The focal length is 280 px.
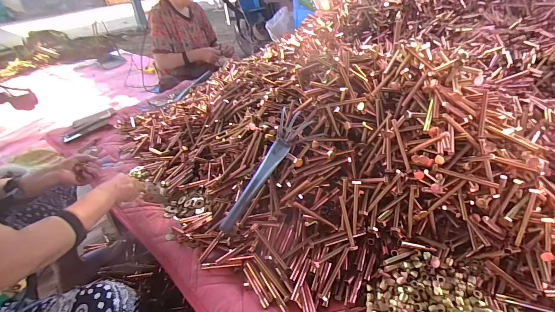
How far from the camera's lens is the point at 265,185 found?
620 millimetres

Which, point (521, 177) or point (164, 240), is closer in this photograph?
point (521, 177)

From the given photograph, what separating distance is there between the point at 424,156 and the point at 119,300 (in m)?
0.641

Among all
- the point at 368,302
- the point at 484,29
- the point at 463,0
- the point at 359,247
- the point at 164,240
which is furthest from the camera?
the point at 463,0

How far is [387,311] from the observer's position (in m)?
0.465

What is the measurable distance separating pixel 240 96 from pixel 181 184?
0.330 m

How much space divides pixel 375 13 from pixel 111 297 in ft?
4.776

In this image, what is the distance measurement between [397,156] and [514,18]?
114.2 cm

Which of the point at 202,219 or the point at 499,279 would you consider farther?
the point at 202,219

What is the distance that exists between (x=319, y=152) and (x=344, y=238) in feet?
0.585

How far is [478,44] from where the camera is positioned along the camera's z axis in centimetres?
106.6

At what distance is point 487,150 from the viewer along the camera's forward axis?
0.489 meters

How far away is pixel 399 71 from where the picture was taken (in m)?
0.609

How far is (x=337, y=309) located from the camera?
50.0 cm

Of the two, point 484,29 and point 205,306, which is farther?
point 484,29

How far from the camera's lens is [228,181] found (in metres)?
0.672

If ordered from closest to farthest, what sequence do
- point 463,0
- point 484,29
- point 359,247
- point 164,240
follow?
point 359,247 → point 164,240 → point 484,29 → point 463,0

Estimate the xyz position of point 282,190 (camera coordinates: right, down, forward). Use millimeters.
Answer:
(11, 73, 594)

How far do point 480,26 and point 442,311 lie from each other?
1205 millimetres

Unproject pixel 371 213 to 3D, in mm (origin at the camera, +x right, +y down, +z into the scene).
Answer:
(180, 111, 547)

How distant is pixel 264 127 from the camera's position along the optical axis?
0.647 m

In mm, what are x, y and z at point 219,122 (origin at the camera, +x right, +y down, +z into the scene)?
(-177, -101, 865)

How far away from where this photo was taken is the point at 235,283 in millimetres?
553
